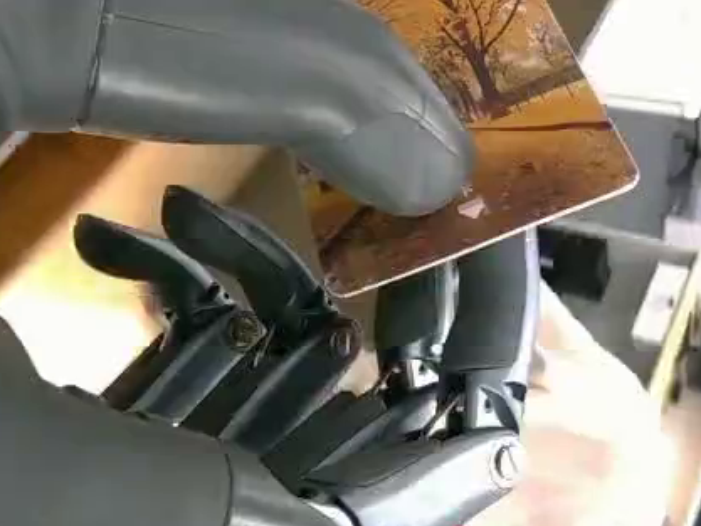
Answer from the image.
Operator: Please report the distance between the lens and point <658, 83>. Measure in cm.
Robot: 75.8
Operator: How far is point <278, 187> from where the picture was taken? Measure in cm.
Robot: 54.3
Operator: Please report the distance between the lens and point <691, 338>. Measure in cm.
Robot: 282.4
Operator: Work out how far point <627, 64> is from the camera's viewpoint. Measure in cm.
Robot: 75.6
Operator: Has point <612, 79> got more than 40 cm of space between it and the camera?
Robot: yep
